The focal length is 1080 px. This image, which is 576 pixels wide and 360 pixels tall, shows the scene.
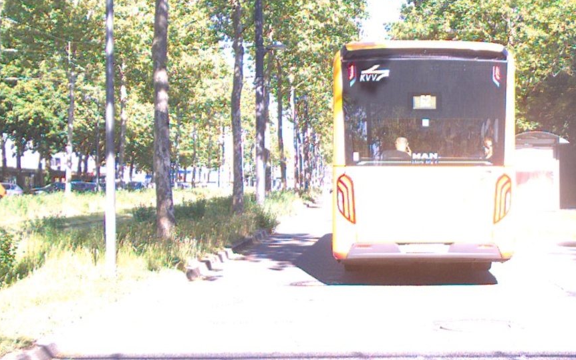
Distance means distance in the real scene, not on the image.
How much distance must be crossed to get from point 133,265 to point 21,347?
7475 millimetres

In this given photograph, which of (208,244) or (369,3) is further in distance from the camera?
(369,3)

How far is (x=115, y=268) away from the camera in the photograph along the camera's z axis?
15.4 metres

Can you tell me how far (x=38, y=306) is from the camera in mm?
11818

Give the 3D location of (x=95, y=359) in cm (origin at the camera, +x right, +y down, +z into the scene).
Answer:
(-161, 145, 937)

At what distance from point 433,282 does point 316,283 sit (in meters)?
1.68

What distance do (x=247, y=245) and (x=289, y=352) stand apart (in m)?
14.3

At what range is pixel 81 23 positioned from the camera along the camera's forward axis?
186 feet

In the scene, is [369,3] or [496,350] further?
[369,3]

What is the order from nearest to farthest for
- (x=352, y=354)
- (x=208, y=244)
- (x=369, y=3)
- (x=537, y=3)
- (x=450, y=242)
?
(x=352, y=354) < (x=450, y=242) < (x=208, y=244) < (x=537, y=3) < (x=369, y=3)

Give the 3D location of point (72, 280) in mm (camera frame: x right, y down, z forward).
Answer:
(-2671, 1191, 13922)

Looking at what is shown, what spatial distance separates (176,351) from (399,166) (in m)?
5.63

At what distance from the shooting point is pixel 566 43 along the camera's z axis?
40.7m

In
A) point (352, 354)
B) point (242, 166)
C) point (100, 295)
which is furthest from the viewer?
point (242, 166)

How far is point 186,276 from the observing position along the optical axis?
1607 centimetres

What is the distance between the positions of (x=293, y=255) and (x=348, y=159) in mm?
6949

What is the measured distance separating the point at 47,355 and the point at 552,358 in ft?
13.9

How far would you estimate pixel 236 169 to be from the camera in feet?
108

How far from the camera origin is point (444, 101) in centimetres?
1427

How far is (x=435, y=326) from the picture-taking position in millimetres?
10981

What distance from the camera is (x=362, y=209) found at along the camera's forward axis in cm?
1438

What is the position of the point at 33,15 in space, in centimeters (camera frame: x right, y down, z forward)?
(-1306, -812, 5781)

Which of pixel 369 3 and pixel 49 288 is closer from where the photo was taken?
pixel 49 288
